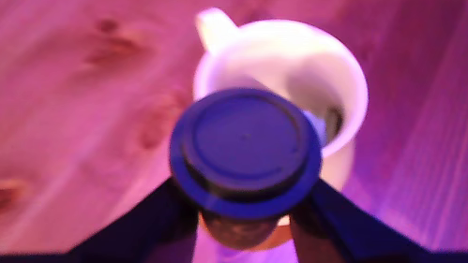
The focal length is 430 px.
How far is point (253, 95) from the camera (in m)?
0.103
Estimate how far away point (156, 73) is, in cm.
32.3
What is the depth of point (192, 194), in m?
0.091
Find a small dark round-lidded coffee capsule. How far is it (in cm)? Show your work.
Location: (245, 155)
Edge pixels: (206, 96), (284, 213)
Size in pixels = √((284 − 206)² + (213 − 96)²) = 141 px
Actual size ≈ 3.2 cm
Distance = focal length × actual size ÷ size in pixels = 430 × 3.2 ÷ 141 = 9.8 cm
